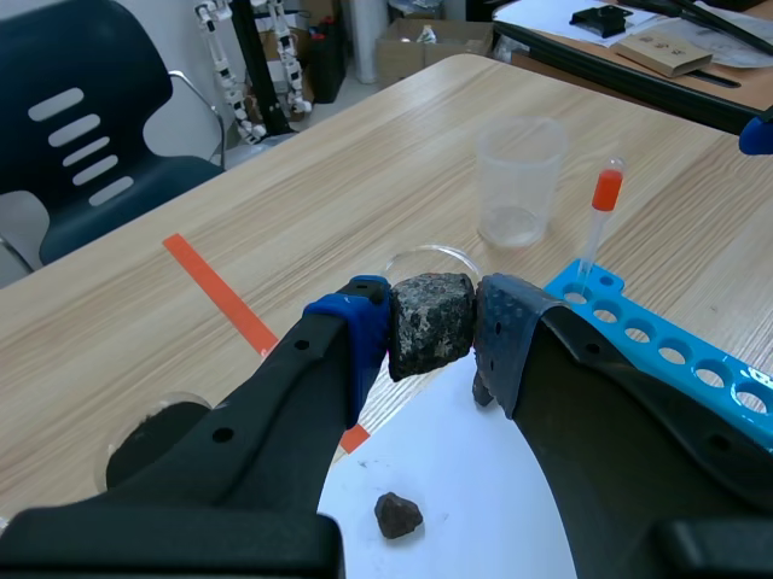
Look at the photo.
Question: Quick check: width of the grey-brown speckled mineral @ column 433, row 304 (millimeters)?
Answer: 25 millimeters

